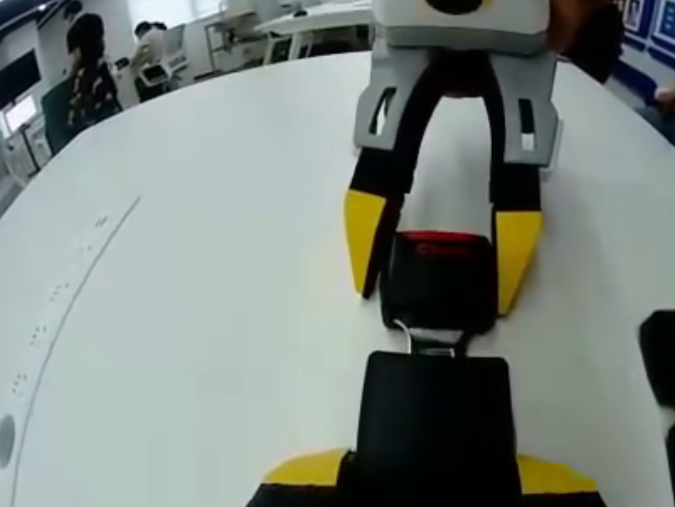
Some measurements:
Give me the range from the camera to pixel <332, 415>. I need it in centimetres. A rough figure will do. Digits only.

14

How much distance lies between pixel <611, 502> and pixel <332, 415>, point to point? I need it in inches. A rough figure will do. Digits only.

5

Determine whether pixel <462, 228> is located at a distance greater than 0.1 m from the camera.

yes

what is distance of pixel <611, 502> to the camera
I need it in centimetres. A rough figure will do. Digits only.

8

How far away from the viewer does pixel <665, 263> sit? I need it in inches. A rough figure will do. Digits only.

6

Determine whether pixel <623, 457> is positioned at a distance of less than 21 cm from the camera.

yes

